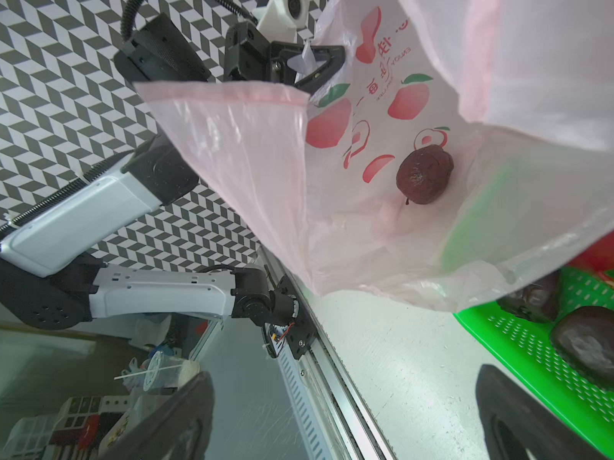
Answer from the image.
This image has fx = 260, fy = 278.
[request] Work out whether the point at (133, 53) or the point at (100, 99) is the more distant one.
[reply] The point at (100, 99).
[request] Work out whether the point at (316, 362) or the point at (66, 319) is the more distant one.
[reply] The point at (316, 362).
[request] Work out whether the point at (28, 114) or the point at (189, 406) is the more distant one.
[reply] The point at (28, 114).
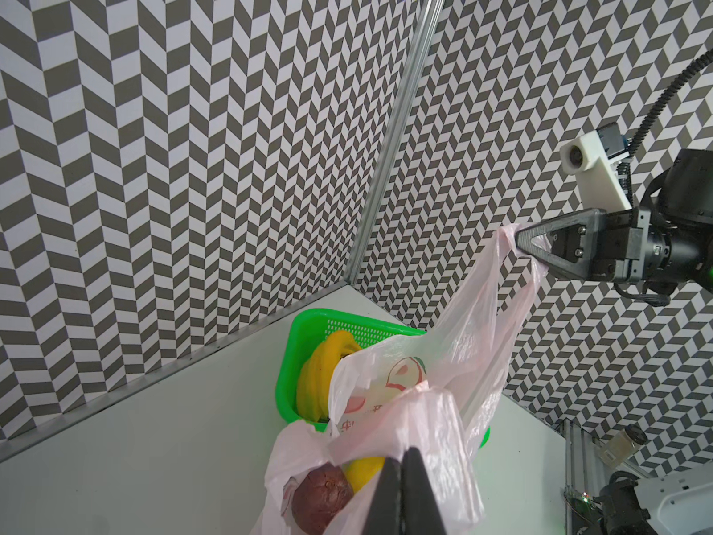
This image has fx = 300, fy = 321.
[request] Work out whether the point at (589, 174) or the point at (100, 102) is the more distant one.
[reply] The point at (100, 102).
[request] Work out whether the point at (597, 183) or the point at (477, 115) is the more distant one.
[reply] The point at (477, 115).
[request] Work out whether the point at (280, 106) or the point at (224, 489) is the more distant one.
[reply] The point at (280, 106).
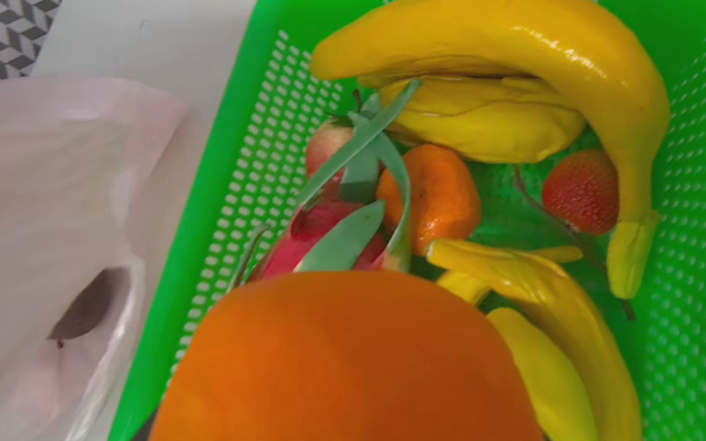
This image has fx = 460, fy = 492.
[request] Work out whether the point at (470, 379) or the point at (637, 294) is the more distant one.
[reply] The point at (637, 294).
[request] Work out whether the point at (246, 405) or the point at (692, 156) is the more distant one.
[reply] The point at (692, 156).
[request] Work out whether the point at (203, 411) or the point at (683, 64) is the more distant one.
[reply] The point at (683, 64).
